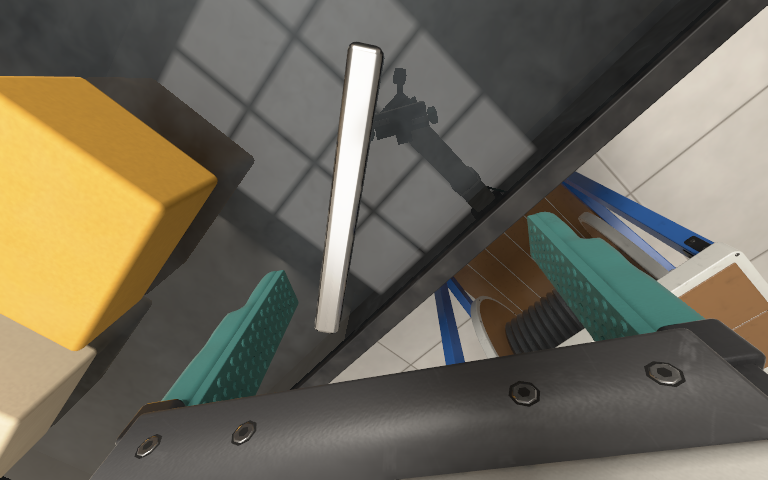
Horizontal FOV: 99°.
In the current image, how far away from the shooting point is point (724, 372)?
0.158 ft

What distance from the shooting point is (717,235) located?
1.29 meters

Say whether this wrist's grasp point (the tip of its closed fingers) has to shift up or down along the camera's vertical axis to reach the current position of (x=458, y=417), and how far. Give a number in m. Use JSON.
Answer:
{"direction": "down", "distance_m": 0.018}

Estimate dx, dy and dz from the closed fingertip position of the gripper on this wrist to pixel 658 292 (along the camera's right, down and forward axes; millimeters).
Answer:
(59, 3, -70)

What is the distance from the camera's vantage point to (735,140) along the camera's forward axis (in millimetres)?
1142

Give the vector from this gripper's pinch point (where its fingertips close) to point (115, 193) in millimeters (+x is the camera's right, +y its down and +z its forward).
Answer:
(-245, -51, 138)

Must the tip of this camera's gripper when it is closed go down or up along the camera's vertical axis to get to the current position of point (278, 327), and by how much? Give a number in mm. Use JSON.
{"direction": "down", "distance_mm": 26}

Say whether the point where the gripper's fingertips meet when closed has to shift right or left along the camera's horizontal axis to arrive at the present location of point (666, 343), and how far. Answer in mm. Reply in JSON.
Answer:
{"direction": "right", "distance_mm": 38}

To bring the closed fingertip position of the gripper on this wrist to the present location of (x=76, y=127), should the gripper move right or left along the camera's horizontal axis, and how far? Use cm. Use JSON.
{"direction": "left", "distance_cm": 28.2}

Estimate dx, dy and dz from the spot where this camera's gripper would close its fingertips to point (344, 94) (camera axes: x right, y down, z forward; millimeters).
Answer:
(-48, -156, 179)

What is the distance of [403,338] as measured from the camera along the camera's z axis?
1588mm

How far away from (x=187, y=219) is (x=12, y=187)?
0.14m

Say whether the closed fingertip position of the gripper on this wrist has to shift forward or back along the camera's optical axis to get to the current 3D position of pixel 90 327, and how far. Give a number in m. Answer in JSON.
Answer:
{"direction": "forward", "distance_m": 0.211}

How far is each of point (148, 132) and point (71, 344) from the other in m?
0.25

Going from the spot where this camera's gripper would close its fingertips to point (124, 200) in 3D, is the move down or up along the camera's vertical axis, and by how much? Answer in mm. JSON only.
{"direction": "up", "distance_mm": 45}

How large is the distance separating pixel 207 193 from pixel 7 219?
0.17 metres

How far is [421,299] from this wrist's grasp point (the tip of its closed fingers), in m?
0.30

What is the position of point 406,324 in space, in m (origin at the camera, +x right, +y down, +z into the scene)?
(0.105, 0.396, 1.550)

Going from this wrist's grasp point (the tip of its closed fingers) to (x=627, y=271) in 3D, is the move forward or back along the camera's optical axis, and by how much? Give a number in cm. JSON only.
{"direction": "back", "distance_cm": 6.0}

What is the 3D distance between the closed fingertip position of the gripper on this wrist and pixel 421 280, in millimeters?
287
